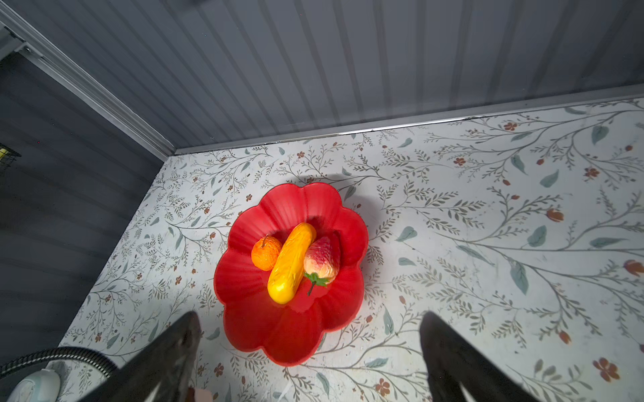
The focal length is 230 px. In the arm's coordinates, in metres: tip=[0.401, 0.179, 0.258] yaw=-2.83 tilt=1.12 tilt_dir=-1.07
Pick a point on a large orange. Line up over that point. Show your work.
Large orange: at (267, 249)
Going straight down, the gripper lands at: (385, 356)
Gap right in the image: about -0.160 m
Gap up in the image: about 0.137 m
Image right, in the arm's axes = (cos(yaw), sin(yaw)) = (cos(-2.83), sin(-2.83)) = (-0.952, -0.307)
Image up, in the arm's axes = (-sin(yaw), cos(yaw)) = (0.307, -0.952)
Move = gap right * image right + gap up * image up = -0.160 * (-0.952, -0.307) + 0.137 * (0.307, -0.952) = (0.194, -0.081) m
New position = tip + move = (0.401, 0.179) + (0.194, -0.081) = (0.595, 0.098) m
Length of the move = sqrt(0.194^2 + (-0.081)^2) = 0.210 m
Already lined up (within 0.02 m)? 0.210 >= 0.02, so no
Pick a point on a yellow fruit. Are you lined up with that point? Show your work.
Yellow fruit: at (287, 274)
Going straight down, the gripper lands at: (385, 356)
Gap right in the image: about -0.119 m
Gap up in the image: about 0.093 m
Image right, in the arm's axes = (cos(yaw), sin(yaw)) = (cos(-2.83), sin(-2.83)) = (-0.952, -0.307)
Image up, in the arm's axes = (-sin(yaw), cos(yaw)) = (0.307, -0.952)
Move = gap right * image right + gap up * image up = -0.119 * (-0.952, -0.307) + 0.093 * (0.307, -0.952) = (0.142, -0.052) m
New position = tip + move = (0.401, 0.179) + (0.142, -0.052) = (0.543, 0.127) m
Length of the move = sqrt(0.142^2 + (-0.052)^2) = 0.151 m
Lined up (within 0.02 m)? 0.151 >= 0.02, so no
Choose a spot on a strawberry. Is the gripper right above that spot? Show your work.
Strawberry: at (323, 253)
Going straight down, the gripper lands at: (385, 356)
Gap right in the image: about -0.061 m
Gap up in the image: about 0.112 m
Image right, in the arm's axes = (cos(yaw), sin(yaw)) = (cos(-2.83), sin(-2.83)) = (-0.952, -0.307)
Image up, in the arm's axes = (-sin(yaw), cos(yaw)) = (0.307, -0.952)
Move = gap right * image right + gap up * image up = -0.061 * (-0.952, -0.307) + 0.112 * (0.307, -0.952) = (0.092, -0.088) m
New position = tip + move = (0.401, 0.179) + (0.092, -0.088) = (0.493, 0.091) m
Length of the move = sqrt(0.092^2 + (-0.088)^2) = 0.127 m
Lined up (within 0.02 m)? 0.127 >= 0.02, so no
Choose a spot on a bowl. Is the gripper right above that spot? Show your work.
Bowl: at (285, 330)
Going straight down, the gripper lands at: (385, 356)
Gap right in the image: about -0.133 m
Gap up in the image: about 0.029 m
Image right, in the arm's axes = (cos(yaw), sin(yaw)) = (cos(-2.83), sin(-2.83)) = (-0.952, -0.307)
Image up, in the arm's axes = (-sin(yaw), cos(yaw)) = (0.307, -0.952)
Move = gap right * image right + gap up * image up = -0.133 * (-0.952, -0.307) + 0.029 * (0.307, -0.952) = (0.136, 0.013) m
New position = tip + move = (0.401, 0.179) + (0.136, 0.013) = (0.537, 0.192) m
Length of the move = sqrt(0.136^2 + 0.013^2) = 0.137 m
Lined up (within 0.02 m)? 0.137 >= 0.02, so no
